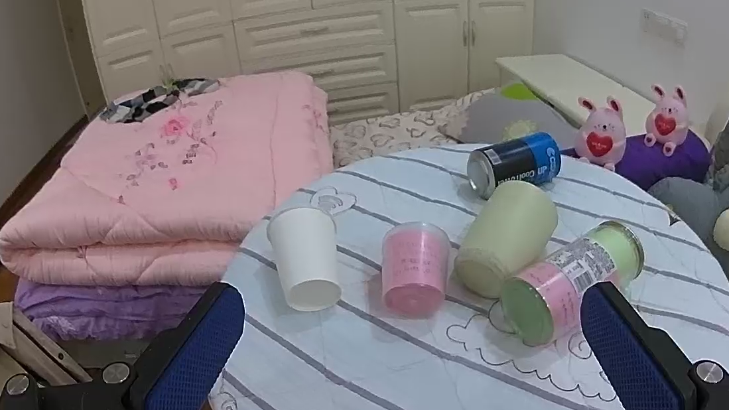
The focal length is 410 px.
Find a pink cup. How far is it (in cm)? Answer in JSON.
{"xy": [413, 278], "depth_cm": 33.7}
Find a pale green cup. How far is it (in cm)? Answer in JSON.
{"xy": [504, 242], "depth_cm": 35.9}
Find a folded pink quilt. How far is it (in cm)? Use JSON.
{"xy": [167, 190], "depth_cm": 82.8}
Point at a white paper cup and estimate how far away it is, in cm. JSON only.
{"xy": [303, 259], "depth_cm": 35.4}
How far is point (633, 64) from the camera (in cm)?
143.7
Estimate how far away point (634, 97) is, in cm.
142.2
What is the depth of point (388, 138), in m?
1.57
